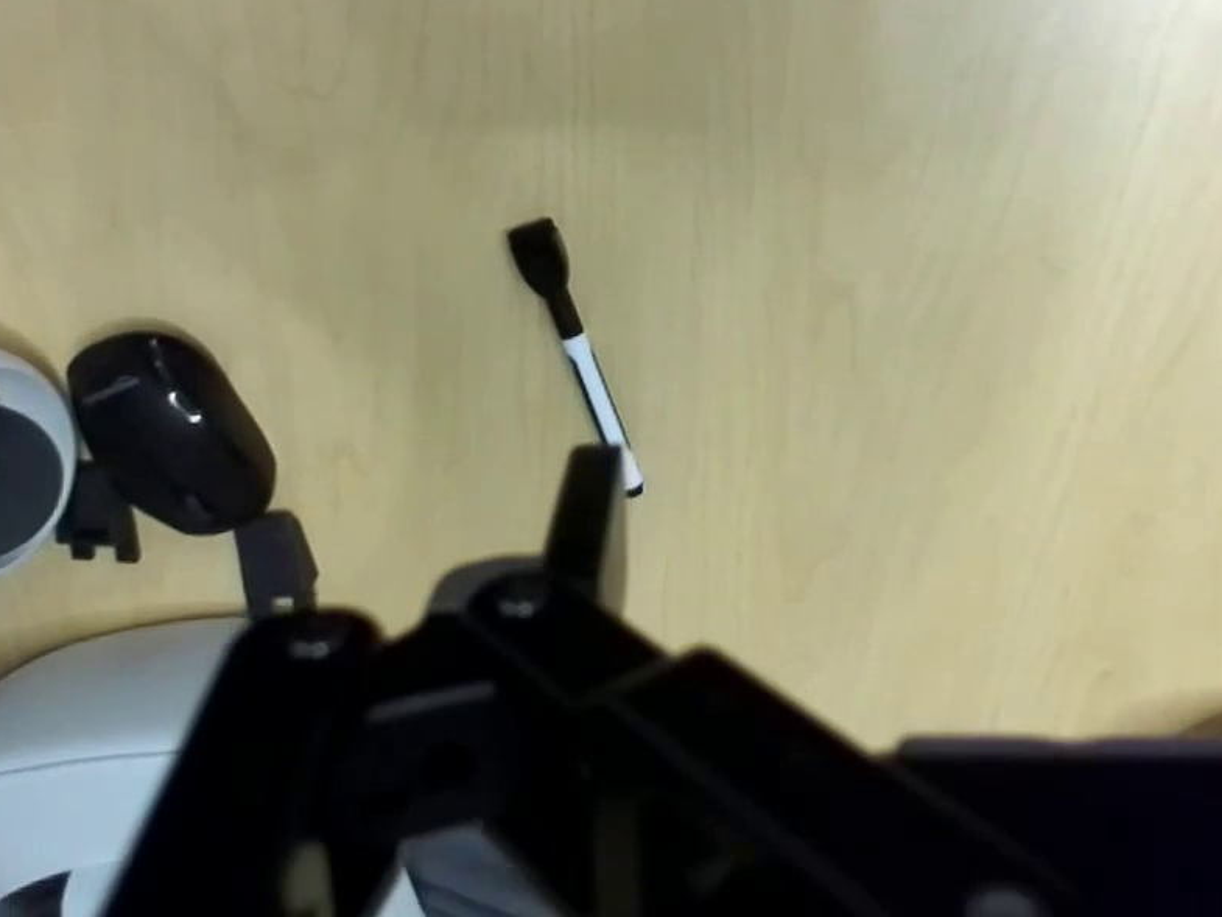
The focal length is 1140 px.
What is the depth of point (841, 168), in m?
0.430
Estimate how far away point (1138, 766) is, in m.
0.094
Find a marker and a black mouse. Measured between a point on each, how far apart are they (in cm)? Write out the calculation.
Marker: at (536, 242), depth ≈ 43.9 cm
Black mouse: at (176, 439), depth ≈ 45.1 cm
Offset in the image plane ≈ 16.3 cm
Depth offset = 45.1 − 43.9 = 1.2 cm
Distance = √(offset in the image plane² + depth offset²) = √(16.3² + 1.2²) = 16.3 cm
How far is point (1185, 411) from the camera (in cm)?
46.2
